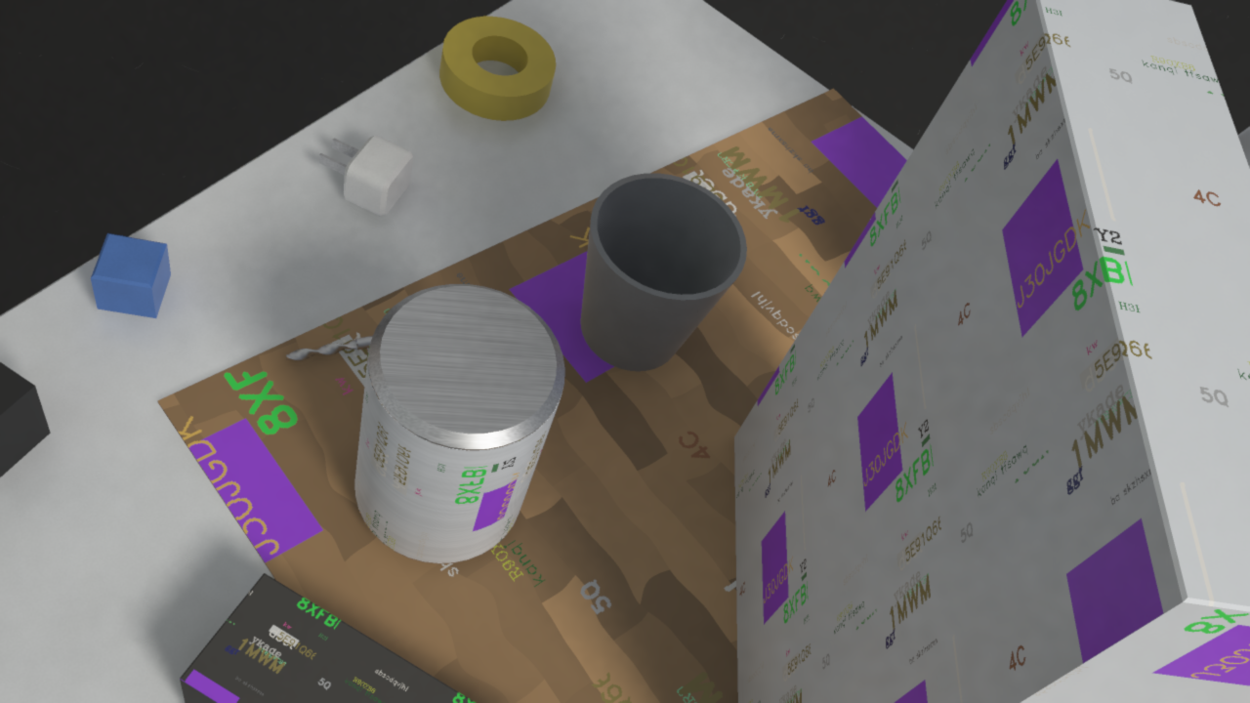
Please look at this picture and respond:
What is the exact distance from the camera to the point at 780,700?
1.492 ft

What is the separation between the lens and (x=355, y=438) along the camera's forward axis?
53.4 centimetres

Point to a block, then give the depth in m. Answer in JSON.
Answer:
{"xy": [131, 275], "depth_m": 0.525}

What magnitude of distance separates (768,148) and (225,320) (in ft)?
1.08

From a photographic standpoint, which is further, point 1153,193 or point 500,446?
point 500,446

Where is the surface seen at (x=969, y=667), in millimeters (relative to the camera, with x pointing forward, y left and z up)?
(316, -92, -85)

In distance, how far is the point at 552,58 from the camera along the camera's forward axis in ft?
2.22

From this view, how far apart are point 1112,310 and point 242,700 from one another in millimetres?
321

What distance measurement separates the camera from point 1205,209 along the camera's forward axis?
0.31 meters

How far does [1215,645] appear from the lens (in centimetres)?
25.5

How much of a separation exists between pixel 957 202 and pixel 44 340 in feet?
1.30

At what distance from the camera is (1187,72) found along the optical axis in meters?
0.34

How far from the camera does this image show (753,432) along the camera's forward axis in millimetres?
551

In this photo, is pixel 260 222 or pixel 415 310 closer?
pixel 415 310

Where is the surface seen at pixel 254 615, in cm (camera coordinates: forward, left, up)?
(44.2, 13.9, -9.9)

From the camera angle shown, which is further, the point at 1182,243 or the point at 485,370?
the point at 485,370

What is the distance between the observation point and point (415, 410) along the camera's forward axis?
423 millimetres

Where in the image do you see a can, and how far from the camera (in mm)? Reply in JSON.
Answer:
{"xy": [454, 420], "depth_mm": 424}

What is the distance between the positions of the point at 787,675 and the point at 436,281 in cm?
26.4
